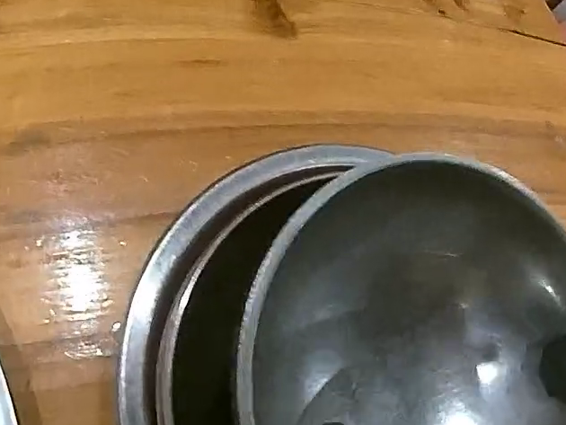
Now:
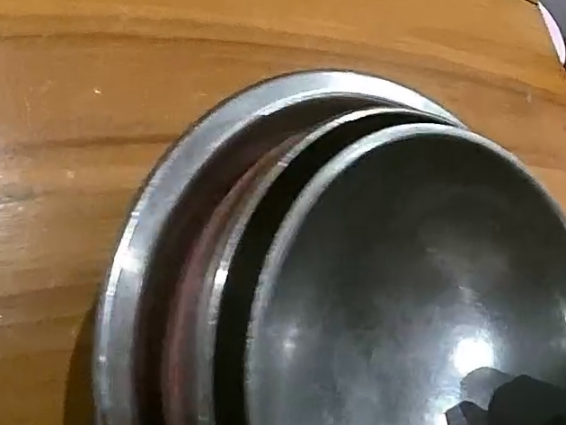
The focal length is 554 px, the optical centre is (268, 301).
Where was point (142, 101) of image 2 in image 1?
[183, 184]
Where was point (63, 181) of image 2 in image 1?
[121, 250]
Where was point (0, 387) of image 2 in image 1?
[71, 407]
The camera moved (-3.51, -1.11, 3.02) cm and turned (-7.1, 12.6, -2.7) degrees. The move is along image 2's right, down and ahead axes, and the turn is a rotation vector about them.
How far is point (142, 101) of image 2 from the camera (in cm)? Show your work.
In image 1: (183, 184)
Lens distortion: too large to triangulate
Estimated depth ≈ 15.8 cm
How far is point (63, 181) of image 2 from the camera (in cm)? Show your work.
In image 1: (121, 250)
Lens distortion: too large to triangulate
Estimated depth ≈ 14.3 cm
